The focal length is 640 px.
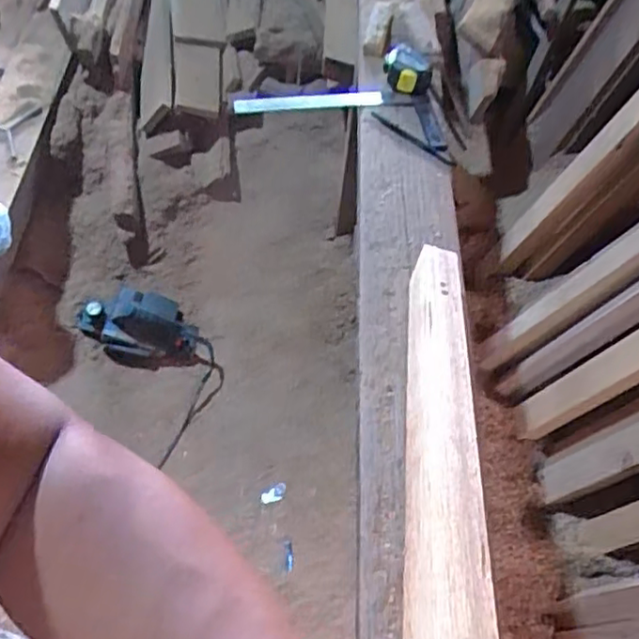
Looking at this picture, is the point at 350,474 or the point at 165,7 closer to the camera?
the point at 350,474

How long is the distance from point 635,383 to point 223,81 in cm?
102.0

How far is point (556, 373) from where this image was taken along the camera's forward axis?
1026mm

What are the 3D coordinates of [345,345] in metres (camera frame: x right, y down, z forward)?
(0.059, 0.059, 1.460)

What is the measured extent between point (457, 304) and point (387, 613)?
0.295 metres

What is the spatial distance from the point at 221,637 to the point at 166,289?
4.227ft

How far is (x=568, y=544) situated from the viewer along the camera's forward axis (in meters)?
1.018

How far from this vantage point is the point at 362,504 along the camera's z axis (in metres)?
0.626

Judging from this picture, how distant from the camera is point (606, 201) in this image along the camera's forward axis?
100.1 centimetres

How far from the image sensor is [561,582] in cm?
97.3

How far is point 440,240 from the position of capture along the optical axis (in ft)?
2.655

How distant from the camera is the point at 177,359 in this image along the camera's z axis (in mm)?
1457

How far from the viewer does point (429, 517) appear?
16.70 inches

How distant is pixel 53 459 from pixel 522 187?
1.303 meters

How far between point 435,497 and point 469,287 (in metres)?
0.903

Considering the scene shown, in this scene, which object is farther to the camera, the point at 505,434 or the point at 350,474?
the point at 350,474

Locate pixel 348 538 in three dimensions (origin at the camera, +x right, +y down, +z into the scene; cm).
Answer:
(5.9, 45.5, 131.6)

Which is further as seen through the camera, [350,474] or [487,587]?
[350,474]

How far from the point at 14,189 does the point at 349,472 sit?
92.7 cm

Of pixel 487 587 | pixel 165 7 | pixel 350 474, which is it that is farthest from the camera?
pixel 165 7

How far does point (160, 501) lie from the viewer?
0.304 m

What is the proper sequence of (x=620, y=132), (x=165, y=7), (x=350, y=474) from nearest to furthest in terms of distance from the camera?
(x=620, y=132)
(x=350, y=474)
(x=165, y=7)

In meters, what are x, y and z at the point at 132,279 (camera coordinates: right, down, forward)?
(-0.453, -0.097, 1.544)
